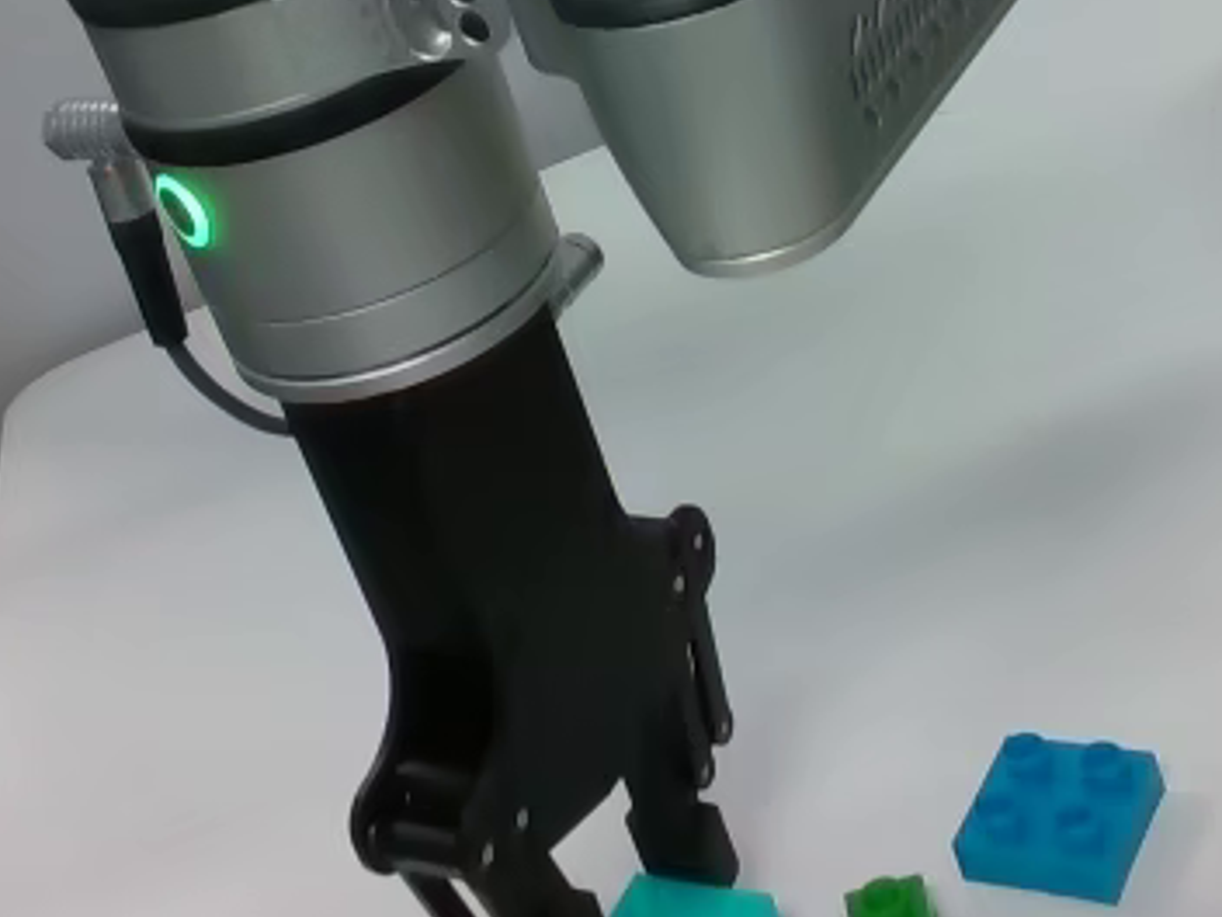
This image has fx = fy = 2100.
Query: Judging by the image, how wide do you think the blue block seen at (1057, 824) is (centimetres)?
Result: 3.2cm
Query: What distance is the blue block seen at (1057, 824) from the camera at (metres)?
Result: 0.400m
